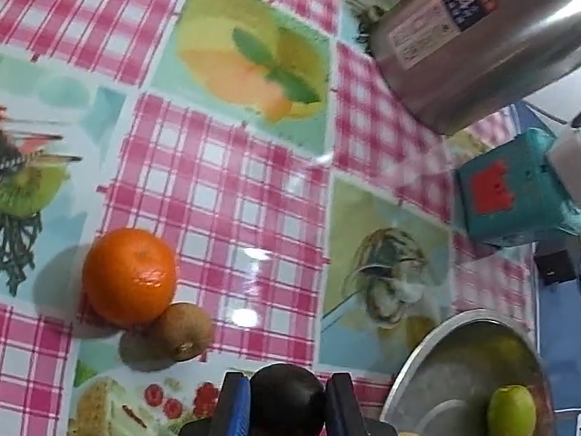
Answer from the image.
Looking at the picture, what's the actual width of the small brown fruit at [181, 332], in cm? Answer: 2.5 centimeters or so.
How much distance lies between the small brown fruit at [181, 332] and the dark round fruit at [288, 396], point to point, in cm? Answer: It's about 6.8 centimeters.
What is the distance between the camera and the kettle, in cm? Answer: Looks like 21.6 centimeters.
